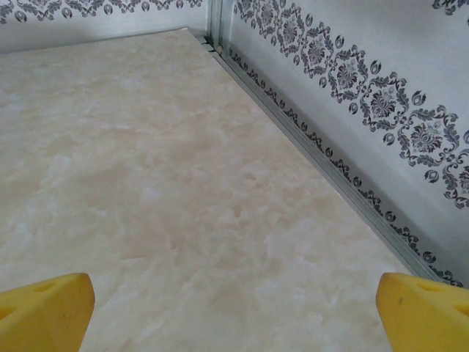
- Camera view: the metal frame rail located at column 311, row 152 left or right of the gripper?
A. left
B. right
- B.
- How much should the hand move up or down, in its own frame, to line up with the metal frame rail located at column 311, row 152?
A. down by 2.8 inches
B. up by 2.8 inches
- A.
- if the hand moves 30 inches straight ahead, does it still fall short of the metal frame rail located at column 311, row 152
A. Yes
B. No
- B.
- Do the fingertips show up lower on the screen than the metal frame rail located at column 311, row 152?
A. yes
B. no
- A.
